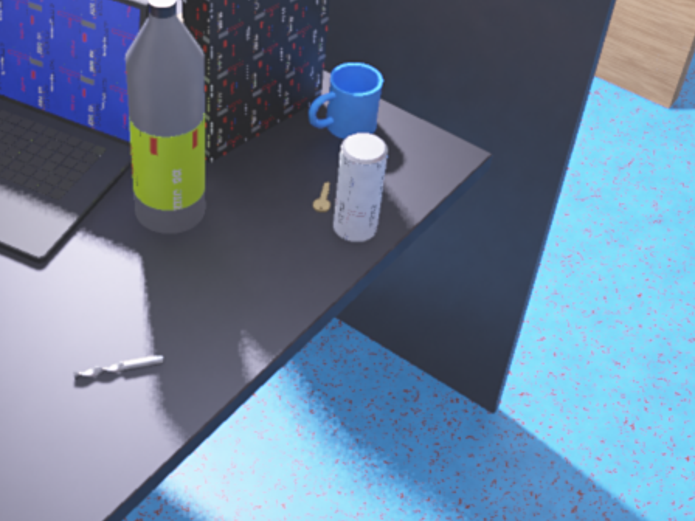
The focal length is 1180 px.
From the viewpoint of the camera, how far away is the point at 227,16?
1.390 meters

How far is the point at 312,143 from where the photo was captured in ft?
5.161

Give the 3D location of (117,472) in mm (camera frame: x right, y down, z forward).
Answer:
(-235, 217, 1192)

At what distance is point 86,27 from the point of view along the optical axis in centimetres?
144.6

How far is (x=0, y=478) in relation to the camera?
46.18 inches

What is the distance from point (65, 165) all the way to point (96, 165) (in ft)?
0.131

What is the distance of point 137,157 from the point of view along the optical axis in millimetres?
1365

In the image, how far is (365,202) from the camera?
55.06 inches

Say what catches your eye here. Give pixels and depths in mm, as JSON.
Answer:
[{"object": "mug", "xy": [349, 106], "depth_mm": 1544}, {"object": "can", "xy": [360, 186], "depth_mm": 1380}, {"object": "bottle", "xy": [166, 120], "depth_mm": 1306}, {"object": "box", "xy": [261, 22], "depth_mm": 1444}]

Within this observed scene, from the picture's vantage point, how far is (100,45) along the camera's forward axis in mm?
1453

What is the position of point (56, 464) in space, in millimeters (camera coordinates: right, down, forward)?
(-299, 210, 1191)

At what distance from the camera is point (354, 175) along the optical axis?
1370 millimetres
